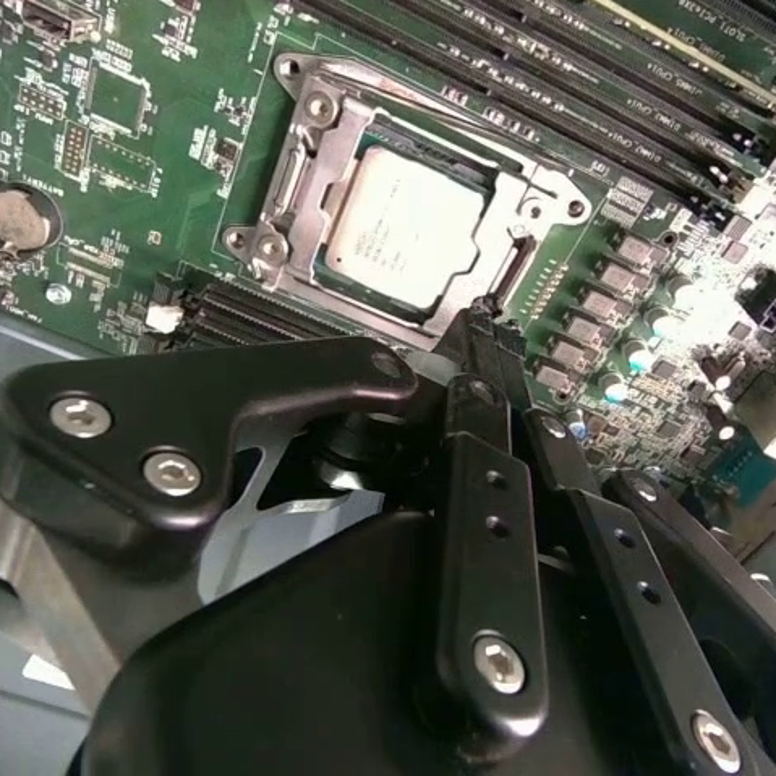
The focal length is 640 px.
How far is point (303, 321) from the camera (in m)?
0.224
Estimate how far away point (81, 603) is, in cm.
6.5
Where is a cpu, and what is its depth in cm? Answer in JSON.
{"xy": [400, 224], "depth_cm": 19.7}
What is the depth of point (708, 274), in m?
0.209
